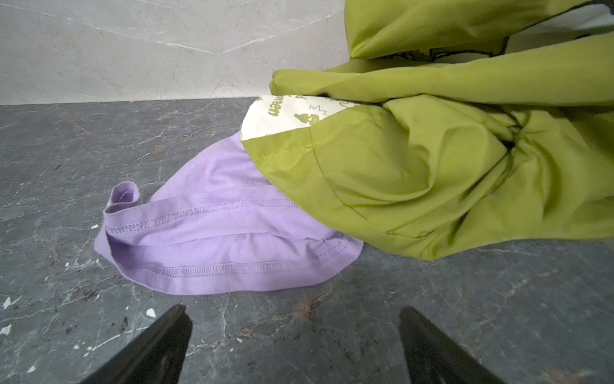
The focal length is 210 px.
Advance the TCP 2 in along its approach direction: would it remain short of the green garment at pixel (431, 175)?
yes
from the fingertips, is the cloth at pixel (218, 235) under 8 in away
yes
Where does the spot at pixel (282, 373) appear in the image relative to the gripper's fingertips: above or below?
below
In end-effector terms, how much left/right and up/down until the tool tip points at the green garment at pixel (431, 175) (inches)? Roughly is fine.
4 in to the right / 1 in up
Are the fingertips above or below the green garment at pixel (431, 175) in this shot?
below
